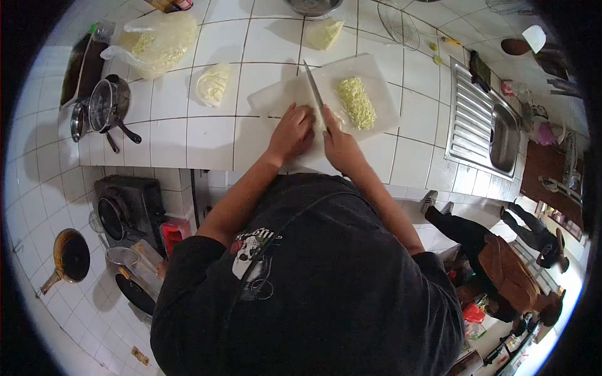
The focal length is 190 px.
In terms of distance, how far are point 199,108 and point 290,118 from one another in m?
0.273

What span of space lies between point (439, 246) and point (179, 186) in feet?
8.113

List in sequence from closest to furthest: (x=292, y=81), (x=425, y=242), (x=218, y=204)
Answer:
(x=218, y=204) → (x=292, y=81) → (x=425, y=242)

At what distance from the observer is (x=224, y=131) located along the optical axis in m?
0.485

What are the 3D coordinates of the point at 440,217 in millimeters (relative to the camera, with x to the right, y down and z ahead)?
(1377, 242, 1516)

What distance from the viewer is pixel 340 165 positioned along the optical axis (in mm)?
404

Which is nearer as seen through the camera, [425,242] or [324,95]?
[324,95]

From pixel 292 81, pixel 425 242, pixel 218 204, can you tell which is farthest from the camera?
pixel 425 242

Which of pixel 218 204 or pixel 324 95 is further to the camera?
pixel 324 95

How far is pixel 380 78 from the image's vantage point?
0.449m

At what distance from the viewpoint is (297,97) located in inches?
18.22

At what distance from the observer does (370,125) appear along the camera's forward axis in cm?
48.6

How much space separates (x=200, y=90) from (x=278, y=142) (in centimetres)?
26.6

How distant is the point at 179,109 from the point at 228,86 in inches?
6.72

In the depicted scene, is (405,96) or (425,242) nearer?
(405,96)

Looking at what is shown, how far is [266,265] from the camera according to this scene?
192 mm

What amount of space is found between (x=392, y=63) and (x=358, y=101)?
19.2cm

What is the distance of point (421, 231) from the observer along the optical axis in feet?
5.102

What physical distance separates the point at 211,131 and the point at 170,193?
41.4 centimetres

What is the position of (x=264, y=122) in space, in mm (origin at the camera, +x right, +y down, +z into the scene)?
(-95, -188, 481)

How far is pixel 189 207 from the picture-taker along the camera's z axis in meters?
0.810

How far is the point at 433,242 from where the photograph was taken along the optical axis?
67.22 inches

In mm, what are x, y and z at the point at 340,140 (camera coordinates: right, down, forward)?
(89, -117, 413)
